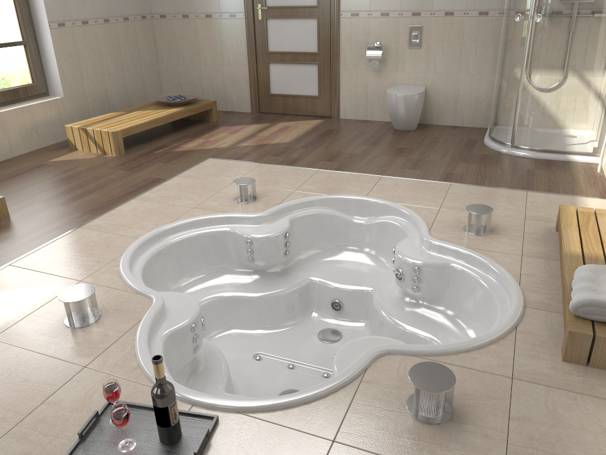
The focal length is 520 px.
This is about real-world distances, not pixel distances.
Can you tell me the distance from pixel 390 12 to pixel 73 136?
318cm

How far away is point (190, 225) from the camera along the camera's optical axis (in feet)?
10.5

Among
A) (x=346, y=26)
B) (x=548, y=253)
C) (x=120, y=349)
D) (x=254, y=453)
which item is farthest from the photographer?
(x=346, y=26)

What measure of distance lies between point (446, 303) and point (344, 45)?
337 cm

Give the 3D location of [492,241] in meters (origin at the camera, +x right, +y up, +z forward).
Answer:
(1.04, -0.08, 2.87)

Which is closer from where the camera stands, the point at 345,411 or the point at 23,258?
the point at 345,411

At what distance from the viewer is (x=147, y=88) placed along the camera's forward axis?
6135 millimetres

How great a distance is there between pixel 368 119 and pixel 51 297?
3891 mm

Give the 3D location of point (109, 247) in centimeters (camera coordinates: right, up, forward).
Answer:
(-108, -11, 293)

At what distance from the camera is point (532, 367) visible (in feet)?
6.32

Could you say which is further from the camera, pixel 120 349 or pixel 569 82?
pixel 569 82

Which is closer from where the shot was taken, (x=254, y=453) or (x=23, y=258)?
(x=254, y=453)

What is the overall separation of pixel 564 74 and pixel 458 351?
2.84m

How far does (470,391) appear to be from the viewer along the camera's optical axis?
182 cm

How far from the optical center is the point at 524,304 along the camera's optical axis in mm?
2302

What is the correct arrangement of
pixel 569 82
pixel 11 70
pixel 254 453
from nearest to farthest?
pixel 254 453 < pixel 569 82 < pixel 11 70

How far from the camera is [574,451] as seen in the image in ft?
5.17

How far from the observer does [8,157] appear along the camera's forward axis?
4.59 m

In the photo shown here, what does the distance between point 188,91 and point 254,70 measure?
94cm

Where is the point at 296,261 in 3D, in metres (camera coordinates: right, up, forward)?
(-0.04, -0.22, 3.47)

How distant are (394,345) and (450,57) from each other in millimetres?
3759

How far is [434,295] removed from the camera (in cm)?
285

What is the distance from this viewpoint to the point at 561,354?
78.2 inches
